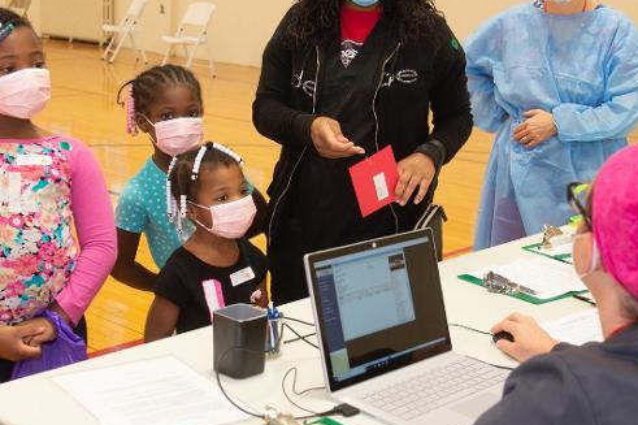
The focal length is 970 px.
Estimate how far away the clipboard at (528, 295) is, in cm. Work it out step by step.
Opposite edges: (458, 275), (585, 293)
Actual size ≈ 33.5 cm
Size in pixels = √((585 − 458)² + (293 − 275)²) = 128 px
Depth = focal length × actual size ÷ size in pixels = 970 × 33.5 ÷ 128 = 253.9 cm
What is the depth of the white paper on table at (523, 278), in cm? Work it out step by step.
Opposite edges: (458, 275), (586, 289)
Actual size ≈ 35.1 cm
Size in pixels = √((586 − 458)² + (289 − 275)²) = 129 px
Depth = focal length × actual size ÷ size in pixels = 970 × 35.1 ÷ 129 = 263.9 cm
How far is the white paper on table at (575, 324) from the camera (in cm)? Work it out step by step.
Opposite edges: (542, 327), (598, 316)
Actual size ≈ 13.3 cm
Size in pixels = √((598 − 542)² + (327 − 316)²) = 57 px
Depth = focal length × actual size ÷ size in pixels = 970 × 13.3 ÷ 57 = 226.3 cm
